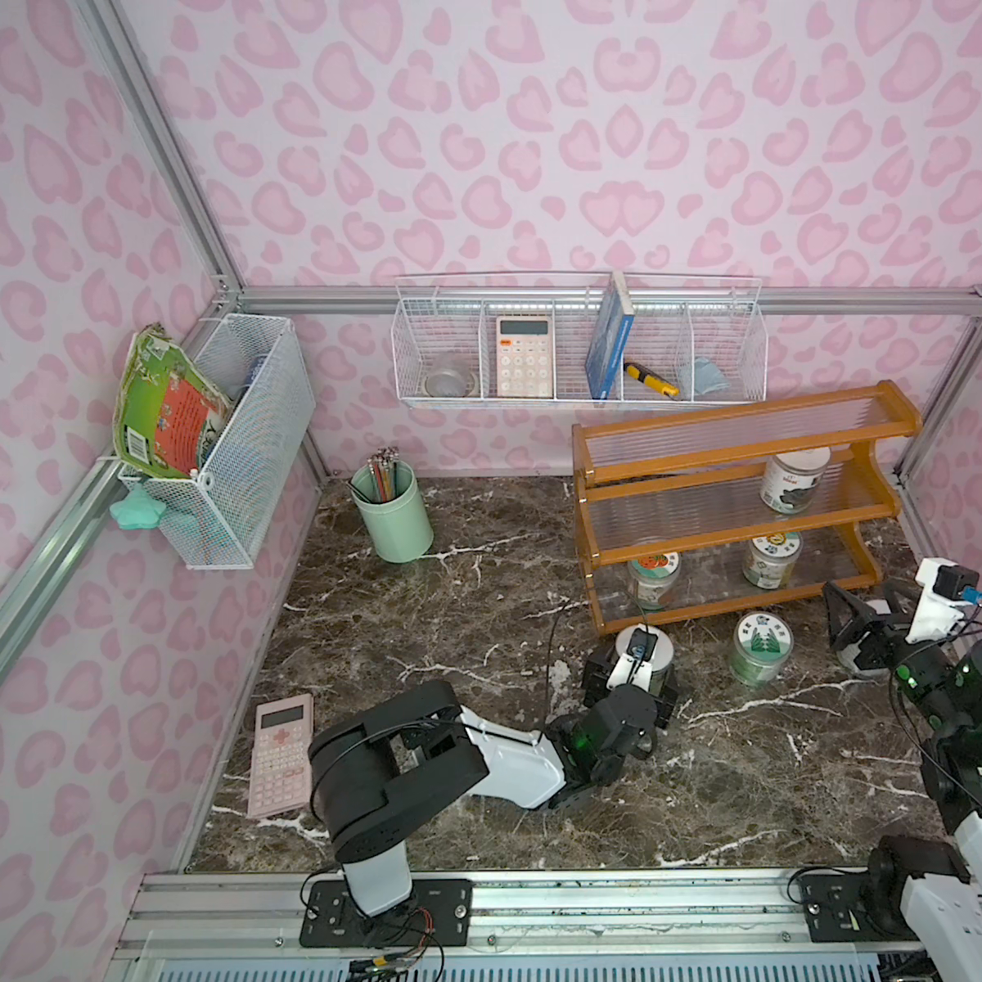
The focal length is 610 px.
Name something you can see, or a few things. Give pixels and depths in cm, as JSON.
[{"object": "orange wooden three-tier shelf", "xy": [732, 506], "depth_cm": 112.4}, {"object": "mint star shaped hook", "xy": [135, 511], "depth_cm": 63.6}, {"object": "yellow black utility knife", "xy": [646, 378], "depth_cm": 97.0}, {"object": "white mesh side basket", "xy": [218, 516], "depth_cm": 74.2}, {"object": "mint green pencil cup", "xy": [398, 529], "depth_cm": 103.5}, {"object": "clear tape roll in basket", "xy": [453, 380], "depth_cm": 96.0}]
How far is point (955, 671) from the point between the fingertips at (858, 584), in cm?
17.4
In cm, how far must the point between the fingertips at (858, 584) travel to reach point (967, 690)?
19.9
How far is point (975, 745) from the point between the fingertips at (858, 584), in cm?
22.0
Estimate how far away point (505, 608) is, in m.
1.037
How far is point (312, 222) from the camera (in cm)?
90.0
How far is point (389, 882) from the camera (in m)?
0.601
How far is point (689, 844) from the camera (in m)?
0.802
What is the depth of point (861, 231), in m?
0.917
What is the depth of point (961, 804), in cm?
54.9
